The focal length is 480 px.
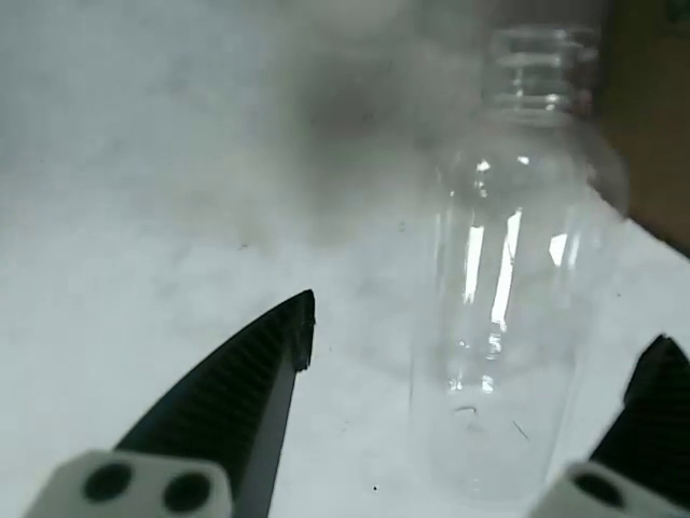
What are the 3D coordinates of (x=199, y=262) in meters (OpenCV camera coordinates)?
(-0.050, 0.001, 0.157)

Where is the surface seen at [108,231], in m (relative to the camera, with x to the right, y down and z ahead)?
(-0.076, -0.009, 0.151)

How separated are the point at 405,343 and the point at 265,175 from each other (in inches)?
3.00

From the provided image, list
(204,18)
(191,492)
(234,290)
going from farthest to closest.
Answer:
(234,290), (204,18), (191,492)

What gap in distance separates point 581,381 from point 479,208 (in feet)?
0.267

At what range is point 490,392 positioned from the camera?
0.599ft

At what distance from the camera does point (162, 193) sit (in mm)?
147

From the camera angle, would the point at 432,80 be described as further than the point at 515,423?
No

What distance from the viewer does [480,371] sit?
179mm

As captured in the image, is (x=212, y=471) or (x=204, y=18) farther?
(x=204, y=18)

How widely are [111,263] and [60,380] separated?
2.04 inches

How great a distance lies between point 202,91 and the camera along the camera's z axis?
0.446ft

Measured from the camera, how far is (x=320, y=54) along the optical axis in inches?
5.25

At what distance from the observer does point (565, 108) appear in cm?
14.1

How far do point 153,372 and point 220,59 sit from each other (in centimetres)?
10.8

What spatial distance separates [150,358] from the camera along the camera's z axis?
0.559ft

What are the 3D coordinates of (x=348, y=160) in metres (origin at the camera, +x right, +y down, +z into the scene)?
(-0.002, -0.030, 0.145)

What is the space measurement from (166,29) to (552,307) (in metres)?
0.145

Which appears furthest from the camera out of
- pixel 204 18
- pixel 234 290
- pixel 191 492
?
pixel 234 290

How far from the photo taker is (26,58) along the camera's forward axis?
0.131 m

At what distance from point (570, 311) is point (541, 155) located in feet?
0.185

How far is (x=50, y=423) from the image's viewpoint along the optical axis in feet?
0.591

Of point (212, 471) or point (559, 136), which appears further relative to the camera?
point (559, 136)
